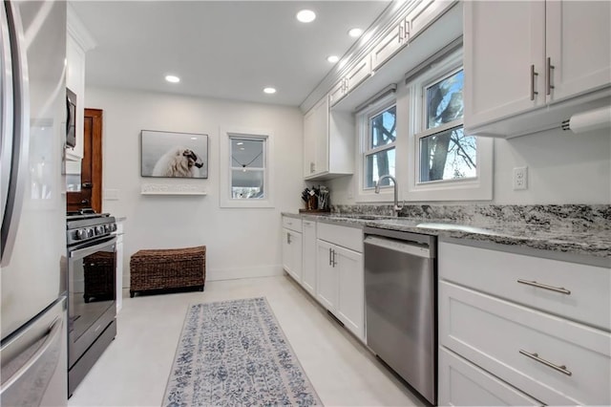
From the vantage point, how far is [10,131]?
0.73 metres

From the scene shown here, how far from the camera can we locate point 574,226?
135cm

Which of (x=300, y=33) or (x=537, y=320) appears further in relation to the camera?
(x=300, y=33)

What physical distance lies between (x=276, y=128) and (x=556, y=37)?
3.54 metres

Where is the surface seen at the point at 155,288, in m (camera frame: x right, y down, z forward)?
(-1.73, 0.97, 3.32)

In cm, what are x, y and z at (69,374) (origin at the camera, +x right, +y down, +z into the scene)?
(-128, 92, 156)

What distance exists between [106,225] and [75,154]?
931 mm

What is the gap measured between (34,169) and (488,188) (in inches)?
84.6

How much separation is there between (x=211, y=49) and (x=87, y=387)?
9.09 feet

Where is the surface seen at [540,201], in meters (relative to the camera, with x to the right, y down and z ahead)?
(1.23, -0.01, 1.50)

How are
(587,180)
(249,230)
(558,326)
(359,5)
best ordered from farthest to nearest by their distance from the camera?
(249,230)
(359,5)
(587,180)
(558,326)

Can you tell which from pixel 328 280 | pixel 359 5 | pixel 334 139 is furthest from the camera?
pixel 334 139

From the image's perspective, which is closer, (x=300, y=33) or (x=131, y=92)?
(x=300, y=33)

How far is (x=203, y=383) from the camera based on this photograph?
1686 millimetres

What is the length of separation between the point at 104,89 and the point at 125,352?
3203 millimetres

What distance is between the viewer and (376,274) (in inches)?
71.2

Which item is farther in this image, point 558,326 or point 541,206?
point 541,206

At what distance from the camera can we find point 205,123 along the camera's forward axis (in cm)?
399

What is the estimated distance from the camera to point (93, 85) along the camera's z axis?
3.57 m

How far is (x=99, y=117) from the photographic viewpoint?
359 cm

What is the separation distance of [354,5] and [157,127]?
9.47 ft

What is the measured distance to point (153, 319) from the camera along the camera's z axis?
2643mm

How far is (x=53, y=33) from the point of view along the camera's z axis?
3.19ft
